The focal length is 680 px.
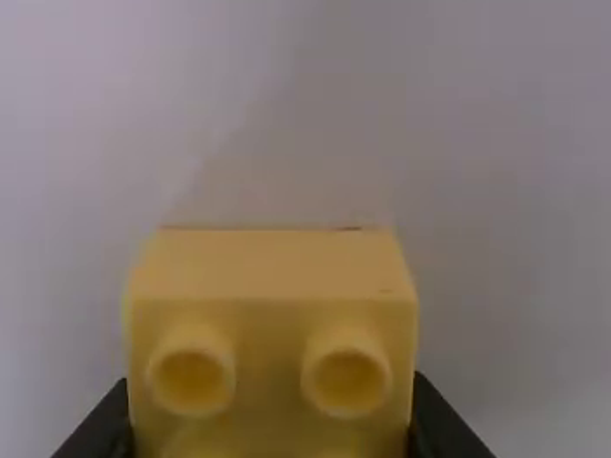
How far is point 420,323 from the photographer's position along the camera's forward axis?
9.7cm

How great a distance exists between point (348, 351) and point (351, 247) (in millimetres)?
16

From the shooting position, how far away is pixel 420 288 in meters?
0.10

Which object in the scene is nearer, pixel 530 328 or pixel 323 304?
pixel 323 304

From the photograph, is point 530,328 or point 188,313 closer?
point 188,313

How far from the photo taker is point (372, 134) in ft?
0.28

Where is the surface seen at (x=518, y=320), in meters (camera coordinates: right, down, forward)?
(0.029, 0.012, 0.097)

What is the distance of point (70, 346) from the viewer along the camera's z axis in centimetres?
9.6

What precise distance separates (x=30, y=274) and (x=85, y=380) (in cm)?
1.8

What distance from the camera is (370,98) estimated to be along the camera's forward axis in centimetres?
8.4

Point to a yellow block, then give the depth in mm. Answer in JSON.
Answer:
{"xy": [271, 436], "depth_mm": 79}

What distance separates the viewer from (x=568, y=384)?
0.333 ft

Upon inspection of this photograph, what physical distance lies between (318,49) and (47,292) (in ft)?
0.16

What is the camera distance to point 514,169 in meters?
0.09

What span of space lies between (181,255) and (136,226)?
1.1 centimetres

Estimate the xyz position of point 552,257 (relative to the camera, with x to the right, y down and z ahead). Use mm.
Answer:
(33, 4, 94)

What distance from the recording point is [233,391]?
7.5cm
